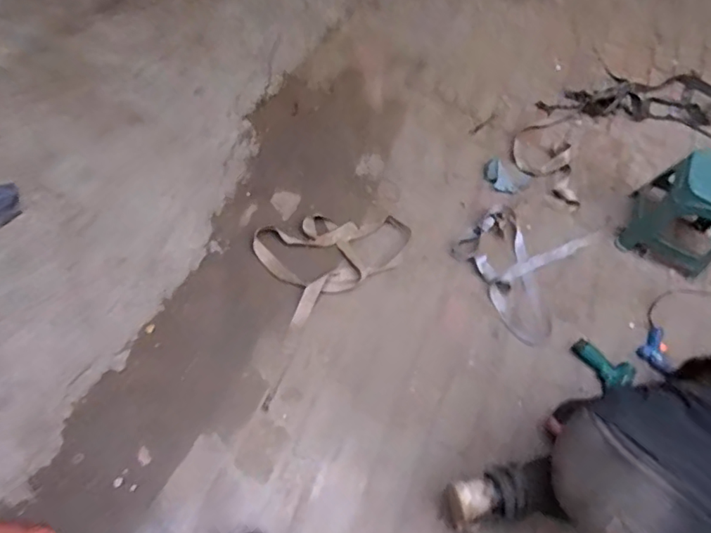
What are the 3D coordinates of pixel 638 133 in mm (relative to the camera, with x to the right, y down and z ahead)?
(1192, -565, 2264)

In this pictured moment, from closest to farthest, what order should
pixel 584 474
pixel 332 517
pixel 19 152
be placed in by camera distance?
1. pixel 584 474
2. pixel 332 517
3. pixel 19 152

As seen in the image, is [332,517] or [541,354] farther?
[541,354]

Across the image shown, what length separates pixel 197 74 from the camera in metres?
2.166

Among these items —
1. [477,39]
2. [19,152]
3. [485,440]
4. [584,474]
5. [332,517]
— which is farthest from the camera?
[477,39]

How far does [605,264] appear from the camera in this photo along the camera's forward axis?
1.943m

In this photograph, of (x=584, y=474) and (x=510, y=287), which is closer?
(x=584, y=474)

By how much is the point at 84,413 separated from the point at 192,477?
0.355 metres

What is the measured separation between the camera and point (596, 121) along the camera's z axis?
7.410 ft

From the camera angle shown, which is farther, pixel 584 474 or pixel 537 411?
pixel 537 411

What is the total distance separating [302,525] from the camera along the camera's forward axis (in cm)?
138.1

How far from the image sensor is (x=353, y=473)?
4.828 ft

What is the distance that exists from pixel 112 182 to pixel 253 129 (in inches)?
22.84

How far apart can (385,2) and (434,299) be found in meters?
1.685

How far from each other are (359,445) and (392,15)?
2059mm

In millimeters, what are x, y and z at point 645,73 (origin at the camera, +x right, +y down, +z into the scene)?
(1300, -870, 2406)

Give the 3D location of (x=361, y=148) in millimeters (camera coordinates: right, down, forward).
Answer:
(21, -482, 2108)

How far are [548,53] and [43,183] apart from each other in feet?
7.216

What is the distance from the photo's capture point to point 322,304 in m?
1.692

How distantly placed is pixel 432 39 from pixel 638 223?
1272mm

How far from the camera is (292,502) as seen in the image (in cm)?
140.9

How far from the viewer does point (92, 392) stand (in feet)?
4.754

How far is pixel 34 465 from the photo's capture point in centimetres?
133.2
